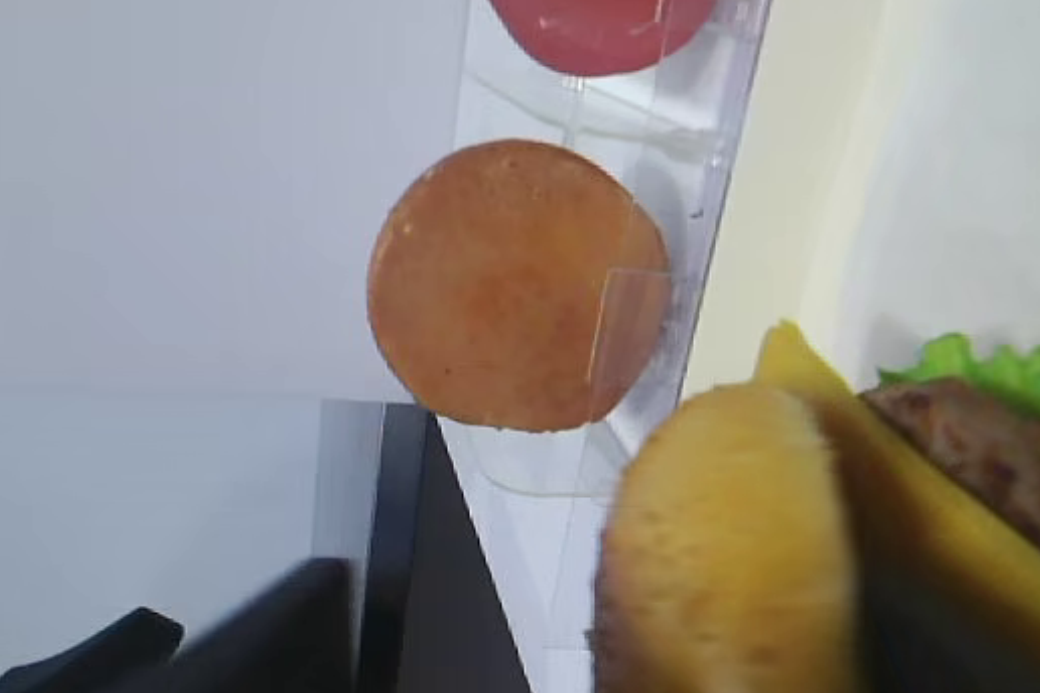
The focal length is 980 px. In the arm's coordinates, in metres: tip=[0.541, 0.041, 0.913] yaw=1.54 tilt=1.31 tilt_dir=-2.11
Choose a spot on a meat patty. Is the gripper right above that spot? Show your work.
Meat patty: at (1006, 456)
Where the gripper would land: (608, 612)
Error right in the picture ≈ 0.009 m
Error up in the picture ≈ 0.020 m
Picture right, in the arm's axes = (cos(yaw), sin(yaw)) = (cos(1.54), sin(1.54)) = (0.031, 1.000)
Picture up, in the arm's axes = (-sin(yaw), cos(yaw)) = (-1.000, 0.031)
Move = error right · picture right + error up · picture up = 0.009 · (0.031, 1.000) + 0.020 · (-1.000, 0.031) = (-0.020, 0.010) m
Goal = tip + move = (0.541, 0.041) + (-0.020, 0.010) = (0.521, 0.051) m
Length of the move = √((-0.020)² + 0.010²) = 0.022 m
Lined up (within 0.02 m)? 0.022 ≥ 0.02, so no
